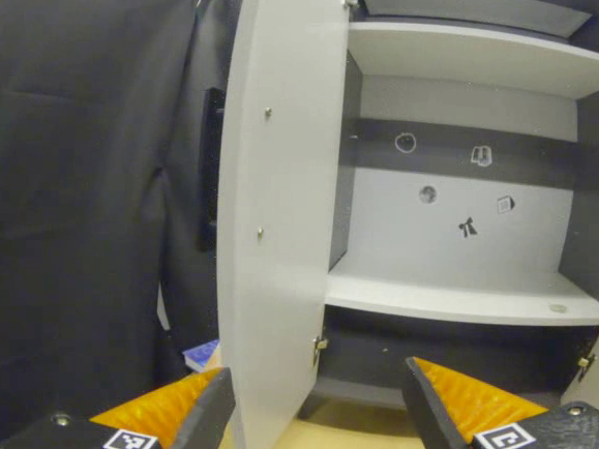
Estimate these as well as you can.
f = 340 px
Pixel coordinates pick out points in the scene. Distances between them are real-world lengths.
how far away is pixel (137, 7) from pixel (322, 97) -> about 0.983 m
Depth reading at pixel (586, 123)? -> about 0.468 m
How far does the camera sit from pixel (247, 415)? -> about 0.265 m
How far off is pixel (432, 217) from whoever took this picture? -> about 0.682 m
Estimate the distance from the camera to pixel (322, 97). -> about 0.345 m
